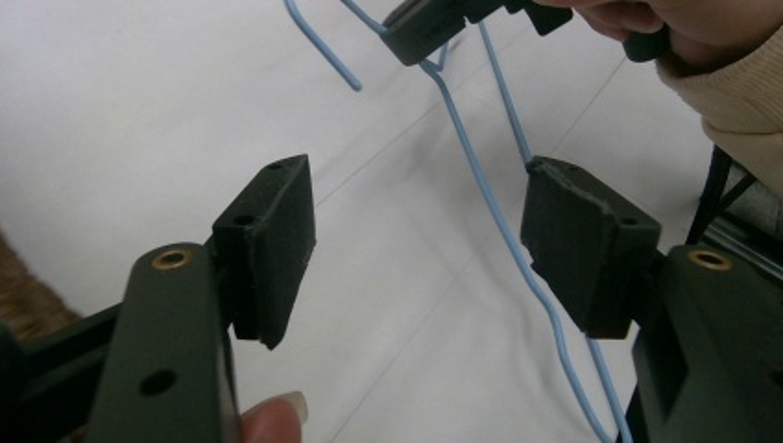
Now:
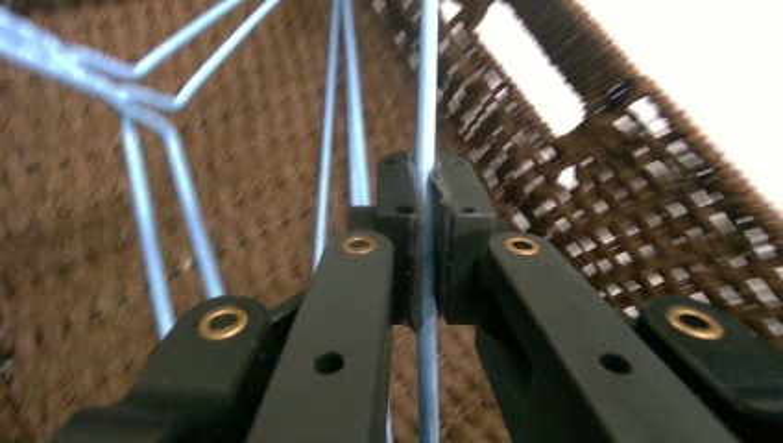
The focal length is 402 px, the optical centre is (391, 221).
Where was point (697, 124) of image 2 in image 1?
out of view
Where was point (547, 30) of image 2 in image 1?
out of view
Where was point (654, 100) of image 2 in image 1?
out of view
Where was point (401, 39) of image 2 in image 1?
out of view
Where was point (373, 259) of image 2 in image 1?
on the gripper
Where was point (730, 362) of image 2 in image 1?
on the gripper
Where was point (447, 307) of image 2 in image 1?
on the gripper
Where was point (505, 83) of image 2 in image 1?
out of view
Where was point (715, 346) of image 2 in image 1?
on the gripper
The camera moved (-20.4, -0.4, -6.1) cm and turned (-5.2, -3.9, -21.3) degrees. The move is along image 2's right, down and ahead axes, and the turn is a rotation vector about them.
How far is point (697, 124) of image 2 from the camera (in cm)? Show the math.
Same point in image 1: out of view, so can't triangulate
Estimated depth ~ 15.5 cm
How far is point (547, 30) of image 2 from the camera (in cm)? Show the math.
Same point in image 1: out of view, so can't triangulate
Estimated depth ~ 18.4 cm
